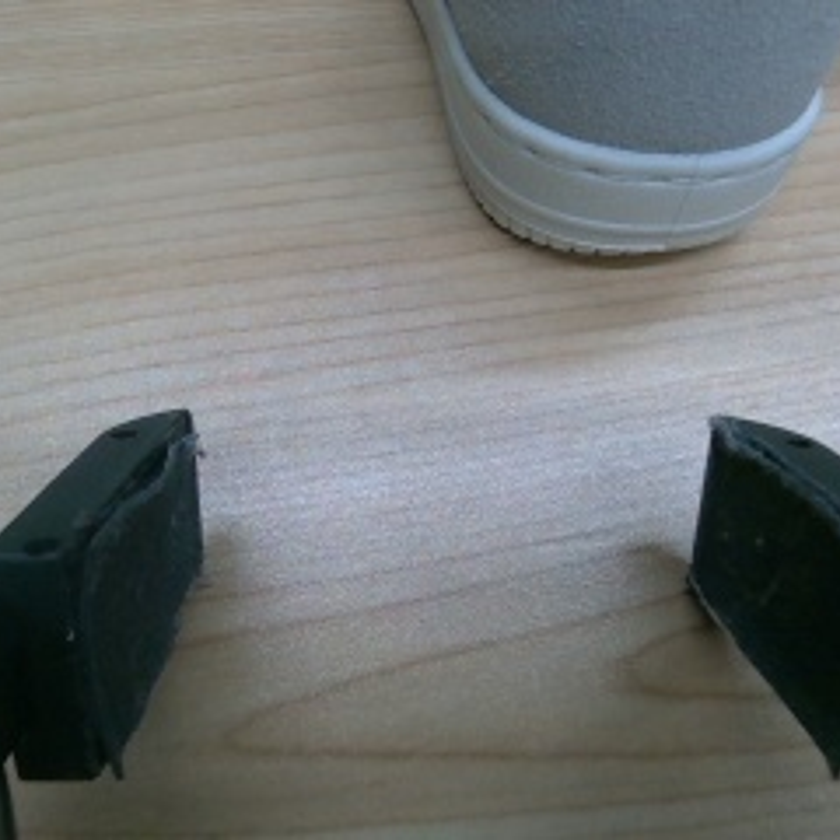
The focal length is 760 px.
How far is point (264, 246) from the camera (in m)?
0.134
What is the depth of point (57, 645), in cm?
6.3
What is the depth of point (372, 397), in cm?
11.9
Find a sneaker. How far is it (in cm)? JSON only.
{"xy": [631, 106], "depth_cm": 10.8}
